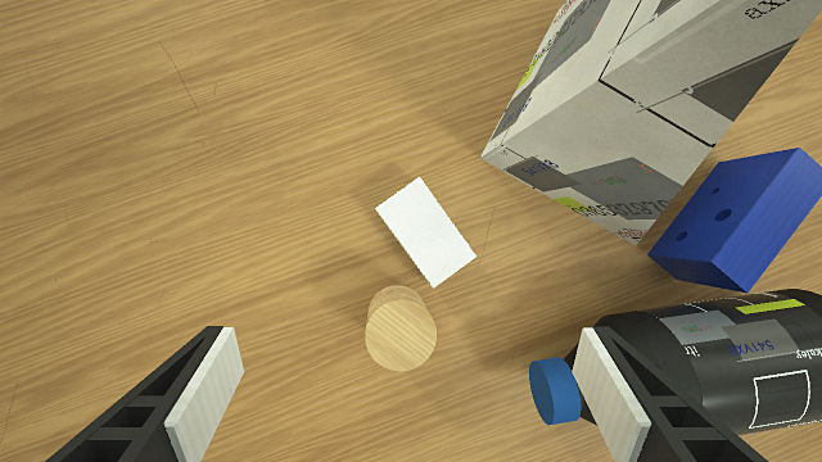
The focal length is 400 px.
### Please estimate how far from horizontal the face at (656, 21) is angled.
90 degrees

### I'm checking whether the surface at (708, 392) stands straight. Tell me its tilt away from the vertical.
83 degrees

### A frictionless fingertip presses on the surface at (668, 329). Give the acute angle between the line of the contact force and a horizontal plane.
29 degrees

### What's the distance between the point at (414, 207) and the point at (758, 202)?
16.5 centimetres

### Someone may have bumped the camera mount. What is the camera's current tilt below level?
85 degrees

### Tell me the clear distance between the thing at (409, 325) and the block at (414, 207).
0.9 centimetres

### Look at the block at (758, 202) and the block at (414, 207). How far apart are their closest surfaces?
10.7 centimetres

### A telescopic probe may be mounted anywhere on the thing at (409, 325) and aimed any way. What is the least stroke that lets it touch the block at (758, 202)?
13.5 centimetres

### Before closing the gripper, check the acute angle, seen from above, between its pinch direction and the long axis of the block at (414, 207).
54 degrees

